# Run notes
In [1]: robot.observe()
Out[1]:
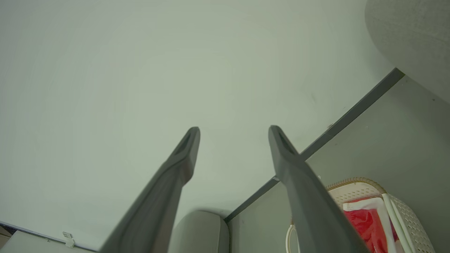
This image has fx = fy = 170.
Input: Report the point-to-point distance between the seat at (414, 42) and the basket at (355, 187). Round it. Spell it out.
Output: thirteen inches
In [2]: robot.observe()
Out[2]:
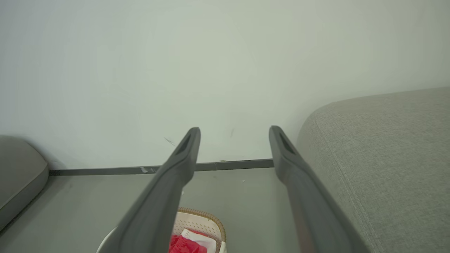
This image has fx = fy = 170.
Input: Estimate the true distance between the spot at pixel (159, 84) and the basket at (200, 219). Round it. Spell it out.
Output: sixteen inches
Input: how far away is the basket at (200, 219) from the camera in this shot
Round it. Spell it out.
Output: seventeen inches
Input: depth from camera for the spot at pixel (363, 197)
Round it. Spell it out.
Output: eight inches
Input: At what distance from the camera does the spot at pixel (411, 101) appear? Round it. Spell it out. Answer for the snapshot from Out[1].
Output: eighteen inches
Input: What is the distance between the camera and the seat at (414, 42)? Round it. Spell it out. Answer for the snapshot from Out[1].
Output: eight inches
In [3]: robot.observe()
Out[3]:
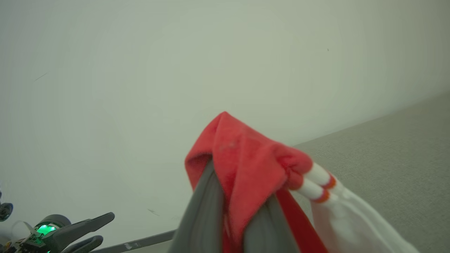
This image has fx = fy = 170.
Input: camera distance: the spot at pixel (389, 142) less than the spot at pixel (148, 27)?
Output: yes
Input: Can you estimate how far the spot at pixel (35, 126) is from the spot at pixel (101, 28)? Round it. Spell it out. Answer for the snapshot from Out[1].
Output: twenty-four inches
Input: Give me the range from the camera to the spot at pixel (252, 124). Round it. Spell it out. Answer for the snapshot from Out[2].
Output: twenty-three inches
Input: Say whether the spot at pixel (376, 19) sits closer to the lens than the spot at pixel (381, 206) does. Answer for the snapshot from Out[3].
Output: no
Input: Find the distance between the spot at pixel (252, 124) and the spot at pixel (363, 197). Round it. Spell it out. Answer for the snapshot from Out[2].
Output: fifteen inches
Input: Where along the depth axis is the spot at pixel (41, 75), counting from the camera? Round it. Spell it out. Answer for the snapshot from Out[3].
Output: twenty-one inches
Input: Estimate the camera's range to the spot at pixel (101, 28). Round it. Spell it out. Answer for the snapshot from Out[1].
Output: eighteen inches
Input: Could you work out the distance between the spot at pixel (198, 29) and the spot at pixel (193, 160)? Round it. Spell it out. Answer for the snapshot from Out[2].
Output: seventeen inches
